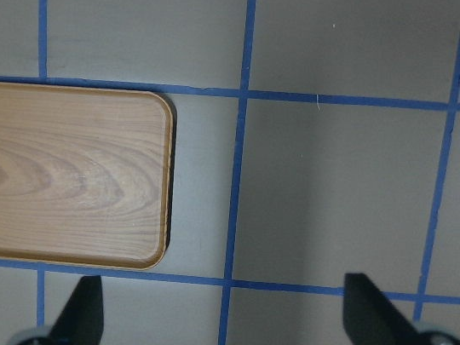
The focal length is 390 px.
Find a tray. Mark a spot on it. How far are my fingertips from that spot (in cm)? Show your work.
Where the fingertips would meet: at (220, 283), depth ≈ 16.0 cm
Tray: at (43, 172), depth ≈ 49.4 cm
Ahead = object depth − fingertip depth = 49.4 − 16.0 = 33.4 cm
Right of the fingertips ≈ -19.8 cm
Down from the fingertips ≈ -1.7 cm
Total distance = √(ahead² + right² + down²) = √(33.4² + (-19.8)² + (-1.7)²) = 38.9 cm
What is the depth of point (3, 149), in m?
0.493
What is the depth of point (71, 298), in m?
0.129
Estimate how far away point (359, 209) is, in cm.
48.3
